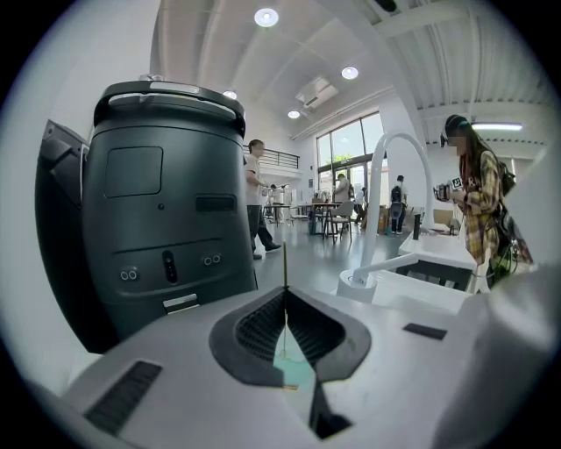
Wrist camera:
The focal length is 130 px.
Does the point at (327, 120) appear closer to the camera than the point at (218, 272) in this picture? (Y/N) N
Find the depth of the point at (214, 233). That's 35.1 centimetres.
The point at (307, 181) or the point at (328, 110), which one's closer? the point at (328, 110)
